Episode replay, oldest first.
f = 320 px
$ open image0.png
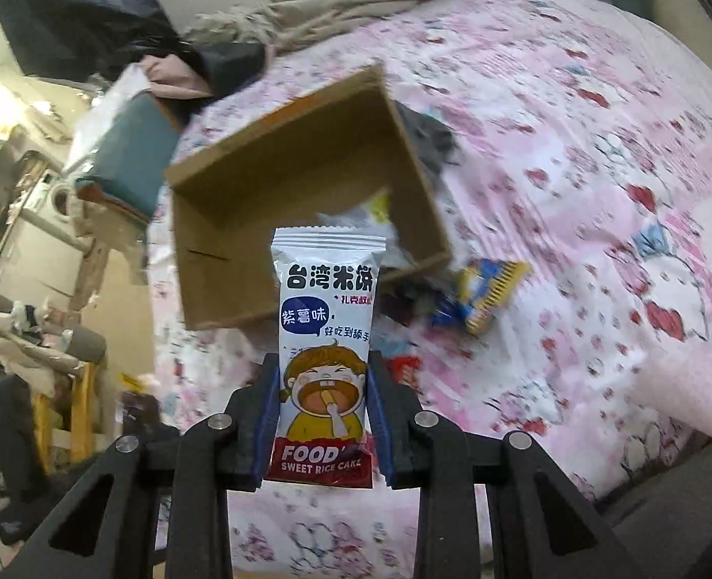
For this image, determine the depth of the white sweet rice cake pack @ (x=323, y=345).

4.1 inches.

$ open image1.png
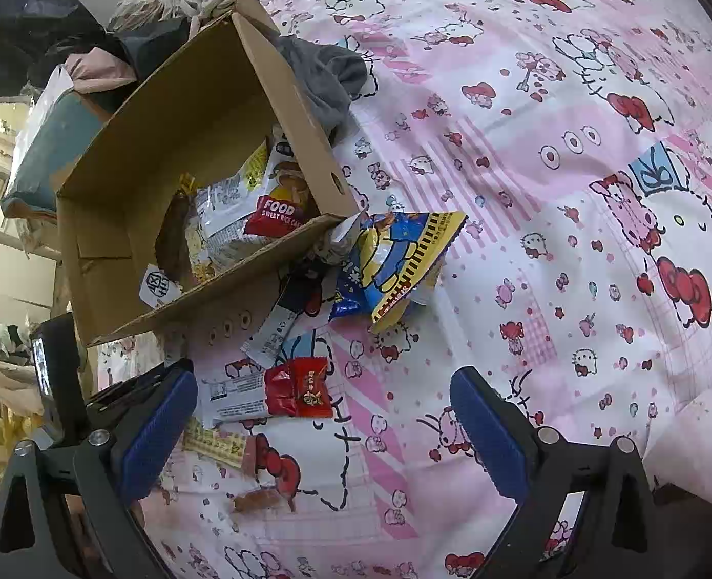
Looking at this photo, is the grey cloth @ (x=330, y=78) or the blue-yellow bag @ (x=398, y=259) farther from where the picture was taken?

The grey cloth.

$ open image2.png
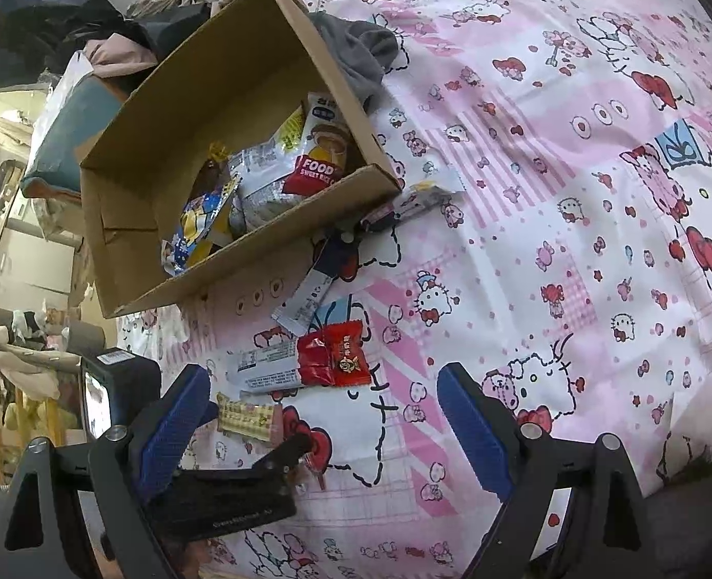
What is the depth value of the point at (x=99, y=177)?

9.9 inches.

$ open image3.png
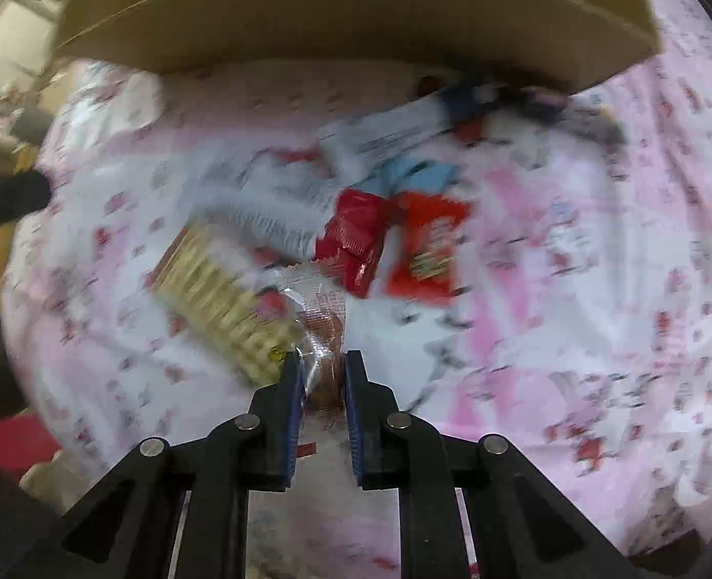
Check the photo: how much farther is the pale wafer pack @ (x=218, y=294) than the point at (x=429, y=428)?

2.2 inches.

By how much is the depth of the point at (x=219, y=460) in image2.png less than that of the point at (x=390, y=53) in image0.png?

11.6 inches.

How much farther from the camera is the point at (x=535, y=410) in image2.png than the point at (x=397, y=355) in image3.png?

1.2 inches.

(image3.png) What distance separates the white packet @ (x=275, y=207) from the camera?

5.0 inches.

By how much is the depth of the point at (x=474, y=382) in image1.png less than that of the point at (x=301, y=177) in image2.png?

3.9 inches.

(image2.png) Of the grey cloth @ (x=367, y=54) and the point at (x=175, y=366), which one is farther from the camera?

The point at (x=175, y=366).

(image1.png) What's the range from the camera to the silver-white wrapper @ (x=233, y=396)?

9.3 inches.

